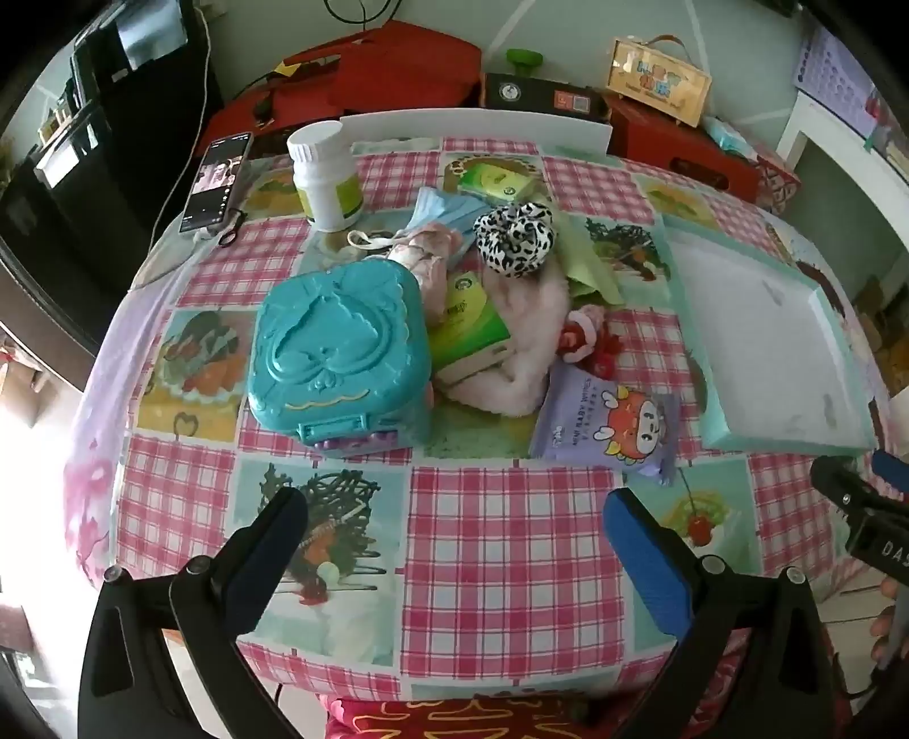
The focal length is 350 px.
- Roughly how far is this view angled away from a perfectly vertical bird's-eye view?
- 29 deg
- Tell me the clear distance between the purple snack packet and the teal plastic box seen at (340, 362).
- 5.5 cm
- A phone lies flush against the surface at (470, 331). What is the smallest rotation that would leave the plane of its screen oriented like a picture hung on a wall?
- 78 deg
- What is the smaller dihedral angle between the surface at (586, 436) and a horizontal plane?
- 16 deg
